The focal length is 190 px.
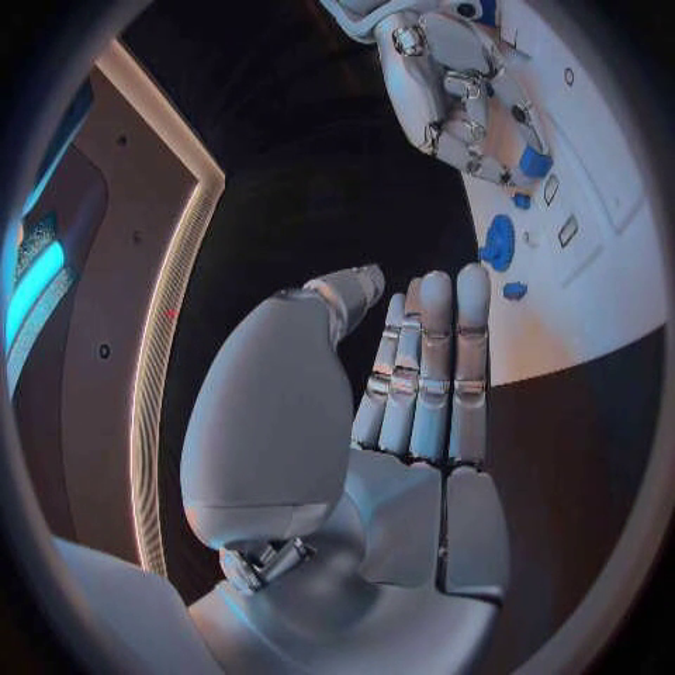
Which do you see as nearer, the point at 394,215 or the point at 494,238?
the point at 494,238

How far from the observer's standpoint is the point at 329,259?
809 millimetres

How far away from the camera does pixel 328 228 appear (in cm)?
83.9

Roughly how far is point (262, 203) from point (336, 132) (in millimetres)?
605

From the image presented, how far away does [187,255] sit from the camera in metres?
1.136

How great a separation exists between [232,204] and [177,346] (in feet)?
3.078

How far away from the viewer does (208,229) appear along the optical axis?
122.4 cm

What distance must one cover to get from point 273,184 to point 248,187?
0.916 ft

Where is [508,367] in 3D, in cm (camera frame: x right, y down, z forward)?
(22.0, 3.2, 19.1)

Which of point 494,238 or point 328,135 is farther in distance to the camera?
point 328,135

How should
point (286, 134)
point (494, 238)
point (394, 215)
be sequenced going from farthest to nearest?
point (286, 134) > point (394, 215) > point (494, 238)

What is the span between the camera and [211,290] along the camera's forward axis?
1.047 meters

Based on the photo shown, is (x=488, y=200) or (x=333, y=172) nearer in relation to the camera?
(x=488, y=200)

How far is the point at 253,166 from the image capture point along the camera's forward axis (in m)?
1.186

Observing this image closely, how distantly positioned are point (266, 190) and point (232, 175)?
63.8 centimetres

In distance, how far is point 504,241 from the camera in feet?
0.555

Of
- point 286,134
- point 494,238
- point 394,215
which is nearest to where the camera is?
point 494,238

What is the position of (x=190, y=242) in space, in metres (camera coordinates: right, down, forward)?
(-1.177, -0.596, 1.146)

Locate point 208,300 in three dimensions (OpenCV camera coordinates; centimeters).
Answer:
(-84.7, -19.2, 104.1)

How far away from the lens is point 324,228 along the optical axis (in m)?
0.847

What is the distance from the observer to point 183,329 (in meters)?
1.097

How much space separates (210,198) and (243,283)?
37.71 inches

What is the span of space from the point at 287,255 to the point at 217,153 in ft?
4.255
